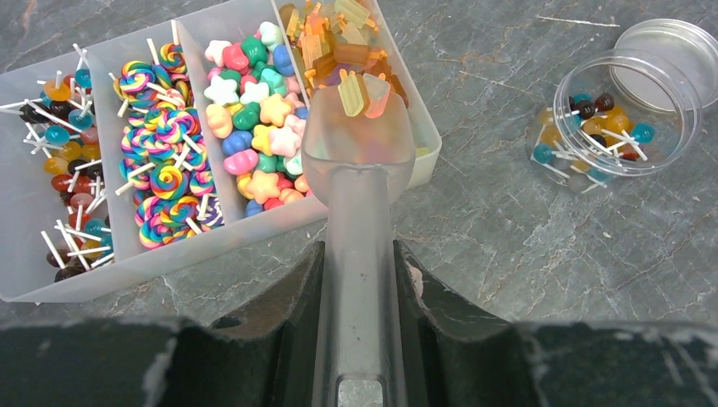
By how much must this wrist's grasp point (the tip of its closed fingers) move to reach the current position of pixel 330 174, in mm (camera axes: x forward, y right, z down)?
(9, -13, -32)

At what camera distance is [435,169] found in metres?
0.285

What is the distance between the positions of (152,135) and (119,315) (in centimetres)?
13.5

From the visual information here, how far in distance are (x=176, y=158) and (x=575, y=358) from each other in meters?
0.280

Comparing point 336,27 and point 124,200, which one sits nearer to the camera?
point 124,200

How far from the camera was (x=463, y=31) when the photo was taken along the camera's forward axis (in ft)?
1.046

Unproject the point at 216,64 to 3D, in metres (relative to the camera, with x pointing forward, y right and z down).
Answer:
(0.296, -0.120, -0.113)

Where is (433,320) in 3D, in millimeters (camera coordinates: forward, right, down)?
(73, 14, 23)

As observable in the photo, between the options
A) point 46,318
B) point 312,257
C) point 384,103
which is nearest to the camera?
point 312,257

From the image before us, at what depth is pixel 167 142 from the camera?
26.3 cm

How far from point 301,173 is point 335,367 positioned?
174 mm

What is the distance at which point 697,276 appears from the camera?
250mm

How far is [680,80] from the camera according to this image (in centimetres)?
29.0

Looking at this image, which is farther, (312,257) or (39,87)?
(39,87)

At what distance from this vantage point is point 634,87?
289mm

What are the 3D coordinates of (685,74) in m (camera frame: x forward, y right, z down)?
(0.293, 0.259, -0.105)

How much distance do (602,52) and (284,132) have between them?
0.271m

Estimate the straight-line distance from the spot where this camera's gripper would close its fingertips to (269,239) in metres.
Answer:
0.146

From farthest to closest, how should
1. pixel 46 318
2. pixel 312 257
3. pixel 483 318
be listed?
1. pixel 46 318
2. pixel 312 257
3. pixel 483 318

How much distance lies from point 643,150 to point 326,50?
25.2 cm

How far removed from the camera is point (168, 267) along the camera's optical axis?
261 mm

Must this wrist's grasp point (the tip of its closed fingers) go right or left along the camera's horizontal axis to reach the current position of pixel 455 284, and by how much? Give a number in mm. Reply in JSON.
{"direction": "right", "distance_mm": 67}

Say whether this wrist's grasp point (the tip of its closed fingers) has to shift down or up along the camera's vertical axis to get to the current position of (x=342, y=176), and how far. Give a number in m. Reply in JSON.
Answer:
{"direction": "up", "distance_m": 0.030}

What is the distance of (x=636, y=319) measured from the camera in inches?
9.67

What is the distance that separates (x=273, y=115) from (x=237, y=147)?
0.034 meters

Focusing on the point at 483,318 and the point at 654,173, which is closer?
the point at 483,318

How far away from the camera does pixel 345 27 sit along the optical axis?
28.3 centimetres
